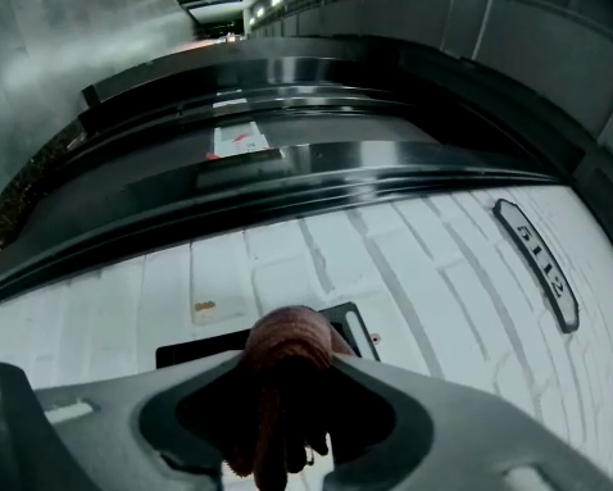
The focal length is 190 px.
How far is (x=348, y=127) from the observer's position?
87.9cm

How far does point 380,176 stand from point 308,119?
879mm

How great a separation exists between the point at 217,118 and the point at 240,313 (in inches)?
40.92

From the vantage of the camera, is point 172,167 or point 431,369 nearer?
point 431,369

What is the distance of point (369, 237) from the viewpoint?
0.22 meters

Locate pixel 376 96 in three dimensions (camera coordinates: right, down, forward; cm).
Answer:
(50.9, -104.4, 115.6)

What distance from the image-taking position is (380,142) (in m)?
0.28

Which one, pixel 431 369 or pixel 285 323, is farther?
pixel 431 369

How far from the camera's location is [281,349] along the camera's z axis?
8.1cm

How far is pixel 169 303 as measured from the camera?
0.506ft

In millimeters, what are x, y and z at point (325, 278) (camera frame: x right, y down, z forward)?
(18, 32, 183)

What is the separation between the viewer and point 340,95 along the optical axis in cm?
109.6

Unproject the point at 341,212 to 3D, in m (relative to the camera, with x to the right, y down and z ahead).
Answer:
(0.044, -0.041, 0.236)

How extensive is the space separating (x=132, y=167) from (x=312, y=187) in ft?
3.06

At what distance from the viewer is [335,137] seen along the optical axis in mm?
787

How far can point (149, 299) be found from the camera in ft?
0.50

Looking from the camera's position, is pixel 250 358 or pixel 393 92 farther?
pixel 393 92

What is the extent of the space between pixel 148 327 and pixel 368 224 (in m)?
0.26

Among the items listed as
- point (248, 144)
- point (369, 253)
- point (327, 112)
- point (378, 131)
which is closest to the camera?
point (369, 253)

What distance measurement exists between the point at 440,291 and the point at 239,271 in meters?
0.21

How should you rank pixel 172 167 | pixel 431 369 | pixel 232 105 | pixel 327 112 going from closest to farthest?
pixel 431 369
pixel 172 167
pixel 232 105
pixel 327 112

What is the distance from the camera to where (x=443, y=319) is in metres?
0.17

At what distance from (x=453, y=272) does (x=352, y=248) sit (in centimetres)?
12.6
